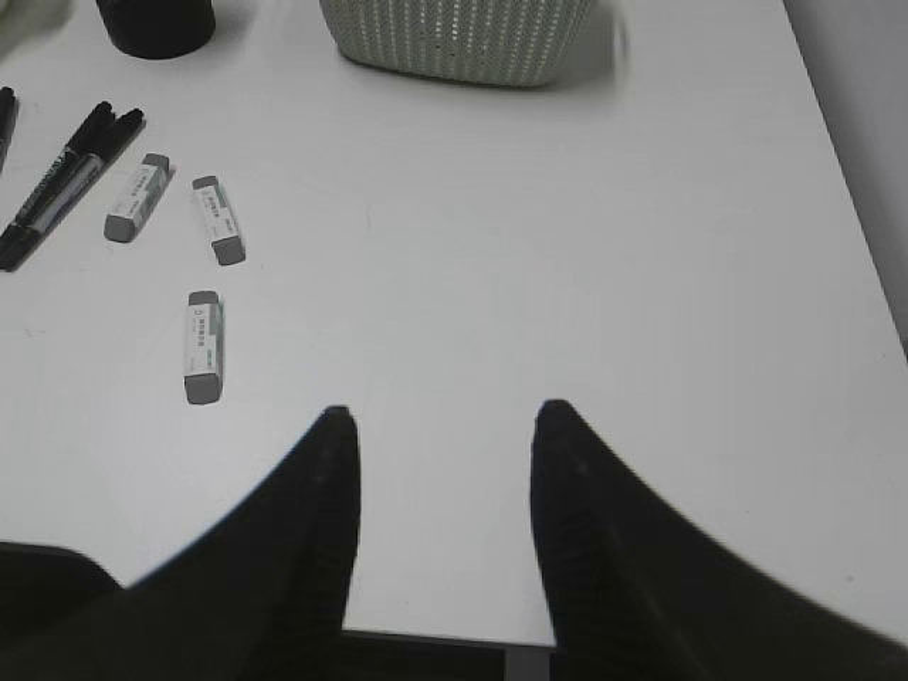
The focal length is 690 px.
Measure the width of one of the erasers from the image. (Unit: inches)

About 0.7in.

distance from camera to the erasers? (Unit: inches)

About 13.9in.

